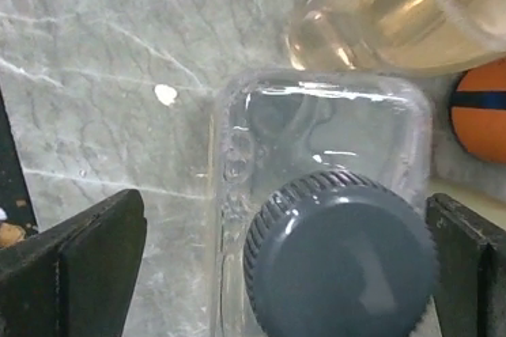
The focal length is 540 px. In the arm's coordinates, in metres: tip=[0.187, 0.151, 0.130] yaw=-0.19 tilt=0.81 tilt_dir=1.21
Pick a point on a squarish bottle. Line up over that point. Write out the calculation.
Squarish bottle: at (321, 148)
Going straight down, the gripper lands at: (293, 197)
Offset right in the picture ≈ 0.001 m
Offset up in the picture ≈ 0.017 m
Picture right, in the arm's axes = (cos(yaw), sin(yaw)) = (cos(-0.19), sin(-0.19)) = (0.982, -0.189)
Picture up, in the arm's axes = (-sin(yaw), cos(yaw)) = (0.189, 0.982)
Move = offset right × picture right + offset up × picture up = 0.001 × (0.982, -0.189) + 0.017 × (0.189, 0.982) = (0.004, 0.017) m
Target = tip + move = (0.187, 0.151) + (0.004, 0.017) = (0.191, 0.168) m
Distance to move = √(0.004² + 0.017²) = 0.017 m
Lined up before the move (within 0.02 m)? 0.017 < 0.02, so yes
